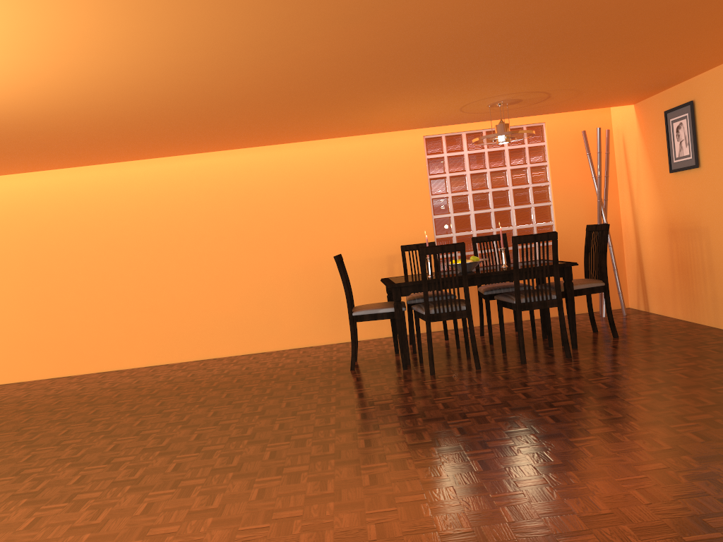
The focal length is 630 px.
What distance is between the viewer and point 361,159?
17.9ft

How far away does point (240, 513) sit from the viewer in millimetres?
2174

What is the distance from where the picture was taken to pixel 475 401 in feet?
10.5

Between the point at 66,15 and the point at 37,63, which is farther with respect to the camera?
the point at 37,63

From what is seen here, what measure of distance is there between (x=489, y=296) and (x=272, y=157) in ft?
7.26

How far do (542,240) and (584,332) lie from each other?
3.91 ft

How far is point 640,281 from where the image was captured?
5339 millimetres

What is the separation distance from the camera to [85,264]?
540 centimetres

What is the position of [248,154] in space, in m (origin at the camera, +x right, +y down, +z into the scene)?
(-0.98, -1.01, 5.41)

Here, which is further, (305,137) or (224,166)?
(224,166)

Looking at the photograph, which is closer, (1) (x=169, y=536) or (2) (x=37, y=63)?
(1) (x=169, y=536)

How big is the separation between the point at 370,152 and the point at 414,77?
212 centimetres

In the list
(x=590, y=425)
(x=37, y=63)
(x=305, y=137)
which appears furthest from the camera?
(x=305, y=137)

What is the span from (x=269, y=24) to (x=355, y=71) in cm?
85

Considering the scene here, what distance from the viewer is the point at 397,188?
5.47 metres

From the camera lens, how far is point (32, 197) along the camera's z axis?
536 centimetres

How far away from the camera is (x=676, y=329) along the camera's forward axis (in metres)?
4.39

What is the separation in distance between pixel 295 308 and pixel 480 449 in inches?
125

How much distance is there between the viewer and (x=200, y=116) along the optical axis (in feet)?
12.0

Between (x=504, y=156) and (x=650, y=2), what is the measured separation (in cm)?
296

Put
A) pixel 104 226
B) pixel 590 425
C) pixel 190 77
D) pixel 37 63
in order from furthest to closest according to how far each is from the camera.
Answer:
pixel 104 226
pixel 190 77
pixel 590 425
pixel 37 63

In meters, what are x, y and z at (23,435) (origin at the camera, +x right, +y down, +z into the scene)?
(-1.93, 0.94, 3.58)

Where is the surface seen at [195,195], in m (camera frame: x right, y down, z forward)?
(-1.43, -0.65, 5.41)
